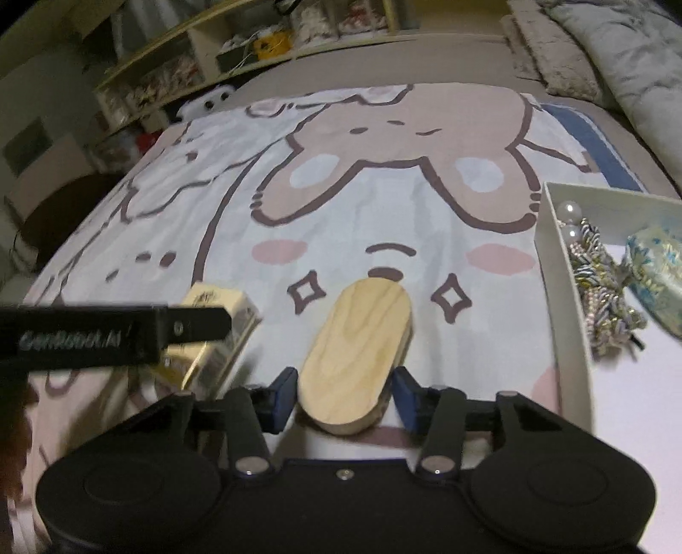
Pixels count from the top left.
- camera proximity point (477, 325) vs the wooden block seen at (354, 354): The wooden block seen at (354, 354).
- excess range of point (339, 451) relative to point (448, 463): 9.4 cm.
- distance point (481, 324) to point (428, 116): 30.9 cm.
- farther of point (492, 265) and point (428, 116): Point (428, 116).
- true distance the wooden block seen at (354, 354) to point (448, 463): 8.7 cm.
- camera range to point (387, 93): 42.1 cm.
- measured distance point (477, 325) to point (492, 265): 5.0 cm.
